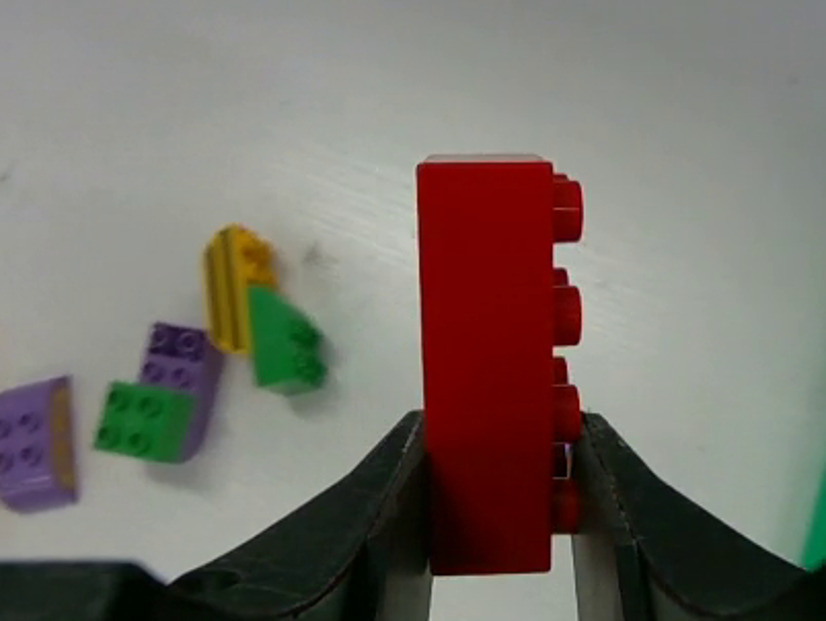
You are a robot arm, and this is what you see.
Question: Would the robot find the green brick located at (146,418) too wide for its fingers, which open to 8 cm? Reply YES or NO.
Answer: NO

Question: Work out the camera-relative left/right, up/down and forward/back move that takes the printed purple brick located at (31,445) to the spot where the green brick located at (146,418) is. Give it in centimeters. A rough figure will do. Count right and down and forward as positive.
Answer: [6, -2, -2]

